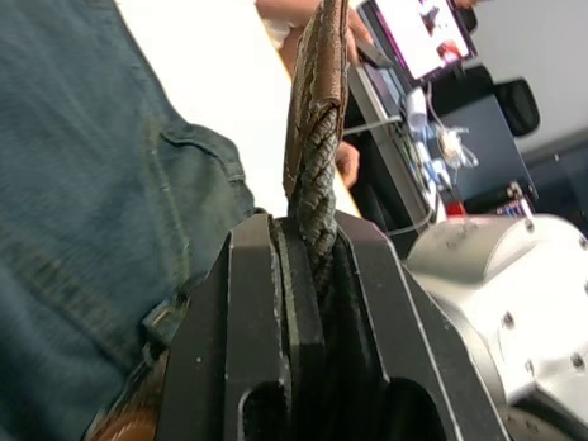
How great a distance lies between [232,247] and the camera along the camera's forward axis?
0.239ft

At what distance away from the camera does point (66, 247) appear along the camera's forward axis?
0.659ft

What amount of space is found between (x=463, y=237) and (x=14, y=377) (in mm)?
156

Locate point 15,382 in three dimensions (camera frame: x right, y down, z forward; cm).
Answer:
(-8.6, 5.0, 15.2)

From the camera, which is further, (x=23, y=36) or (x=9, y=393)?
(x=23, y=36)

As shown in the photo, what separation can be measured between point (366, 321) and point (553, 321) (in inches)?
5.23

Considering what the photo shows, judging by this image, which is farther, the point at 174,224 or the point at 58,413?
the point at 174,224

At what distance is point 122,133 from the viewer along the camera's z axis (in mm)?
270

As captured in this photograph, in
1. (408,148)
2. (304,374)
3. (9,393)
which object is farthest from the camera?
(408,148)

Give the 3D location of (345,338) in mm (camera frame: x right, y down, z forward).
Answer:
(7, 15, 65)

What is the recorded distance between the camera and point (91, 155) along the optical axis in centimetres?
24.2

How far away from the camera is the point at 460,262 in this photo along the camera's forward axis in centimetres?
17.3

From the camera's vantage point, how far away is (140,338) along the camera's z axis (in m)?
0.197

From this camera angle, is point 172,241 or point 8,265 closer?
point 8,265

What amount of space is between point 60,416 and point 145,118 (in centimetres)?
18.4

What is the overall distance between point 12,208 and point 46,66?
8.5cm

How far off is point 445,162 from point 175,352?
1417 millimetres

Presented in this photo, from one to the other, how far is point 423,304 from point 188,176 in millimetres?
220

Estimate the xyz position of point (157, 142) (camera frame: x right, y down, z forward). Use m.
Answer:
(-0.081, -0.046, 0.294)

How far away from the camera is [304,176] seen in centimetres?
7.6

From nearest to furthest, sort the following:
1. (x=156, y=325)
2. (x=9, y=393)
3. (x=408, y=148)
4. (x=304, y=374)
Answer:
(x=304, y=374) → (x=9, y=393) → (x=156, y=325) → (x=408, y=148)

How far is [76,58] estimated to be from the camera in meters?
0.259

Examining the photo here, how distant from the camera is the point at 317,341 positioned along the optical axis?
6.3 cm
